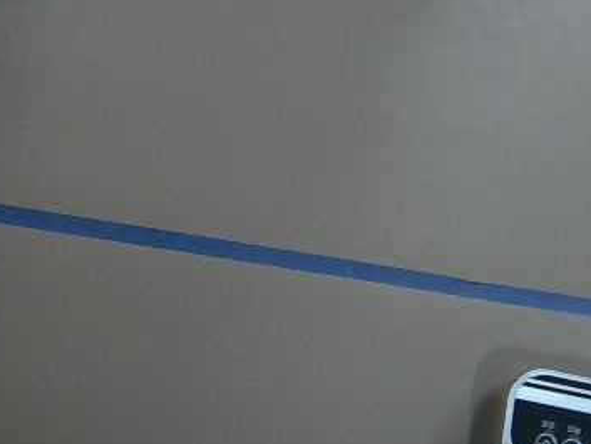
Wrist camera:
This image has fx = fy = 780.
**Need depth of the spot at pixel (x=159, y=294) from the camera.**
40.7cm

**what is distance of the spot at pixel (x=44, y=351) to the camera**
39.3cm

**How far back from the lens is the spot at pixel (x=486, y=275)?**
44.4cm

**Tell me the distance between the camera and the spot at pixel (x=389, y=211).**
43.7cm

